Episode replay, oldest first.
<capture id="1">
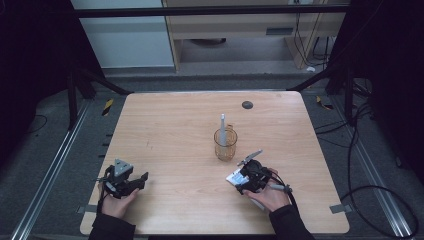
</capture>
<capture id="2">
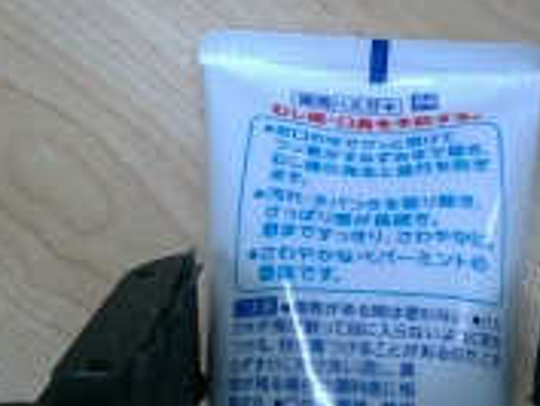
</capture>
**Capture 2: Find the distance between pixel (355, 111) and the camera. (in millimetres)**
114

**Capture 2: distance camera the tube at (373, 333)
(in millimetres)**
92

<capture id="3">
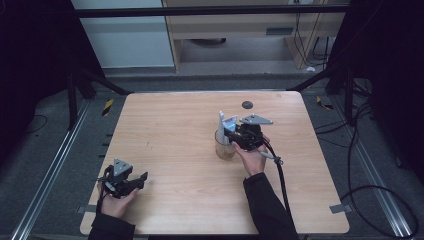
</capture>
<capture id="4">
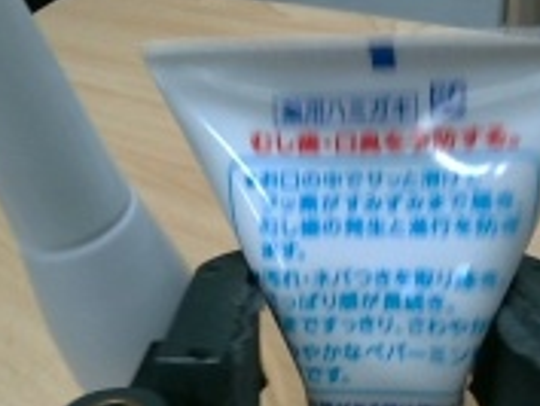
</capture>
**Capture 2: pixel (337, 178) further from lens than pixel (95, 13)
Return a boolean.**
false

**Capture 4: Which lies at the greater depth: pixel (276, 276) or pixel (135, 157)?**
pixel (135, 157)

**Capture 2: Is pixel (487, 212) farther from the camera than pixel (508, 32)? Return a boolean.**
false

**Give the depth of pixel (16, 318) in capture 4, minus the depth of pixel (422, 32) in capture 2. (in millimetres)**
164

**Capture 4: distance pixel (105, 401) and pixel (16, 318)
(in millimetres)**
242

